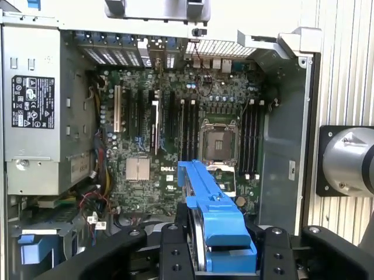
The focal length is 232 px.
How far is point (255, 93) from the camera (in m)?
0.465
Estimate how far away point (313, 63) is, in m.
0.318
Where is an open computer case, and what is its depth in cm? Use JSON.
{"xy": [286, 146], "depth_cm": 39.1}
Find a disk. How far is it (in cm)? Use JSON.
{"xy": [217, 219], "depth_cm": 11.4}
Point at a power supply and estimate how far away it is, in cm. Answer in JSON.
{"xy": [32, 111], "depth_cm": 29.0}
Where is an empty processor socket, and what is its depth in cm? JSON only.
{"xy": [217, 142], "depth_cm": 46.5}
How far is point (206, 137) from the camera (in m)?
0.462
